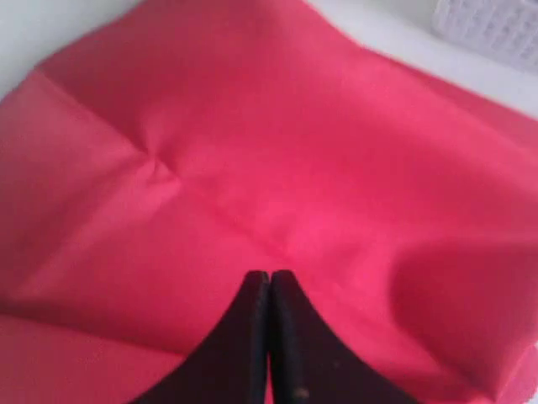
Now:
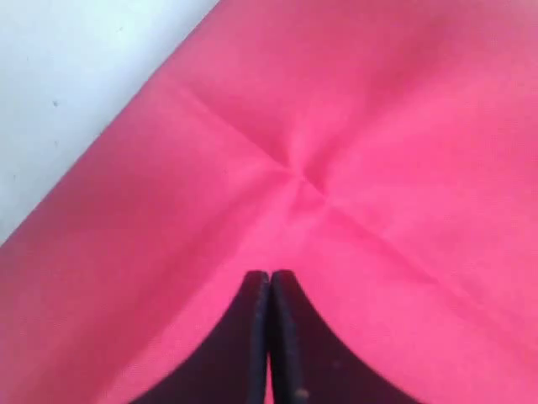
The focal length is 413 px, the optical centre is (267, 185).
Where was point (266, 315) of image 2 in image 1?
on the gripper
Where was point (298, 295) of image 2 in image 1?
on the gripper
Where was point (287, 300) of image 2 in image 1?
on the gripper
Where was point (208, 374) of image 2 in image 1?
on the gripper
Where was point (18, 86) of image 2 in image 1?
out of view
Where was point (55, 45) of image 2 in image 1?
out of view
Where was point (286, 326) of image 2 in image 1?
on the gripper
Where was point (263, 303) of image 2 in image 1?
on the gripper
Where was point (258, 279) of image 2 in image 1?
on the gripper
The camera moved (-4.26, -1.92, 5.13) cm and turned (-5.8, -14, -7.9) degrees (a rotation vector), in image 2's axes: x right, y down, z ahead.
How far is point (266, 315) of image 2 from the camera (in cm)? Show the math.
In image 1: it moves with the camera, so can't triangulate
Estimated depth ≈ 9.5 cm
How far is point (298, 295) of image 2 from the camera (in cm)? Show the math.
In image 1: it moves with the camera, so can't triangulate
Estimated depth ≈ 9.9 cm
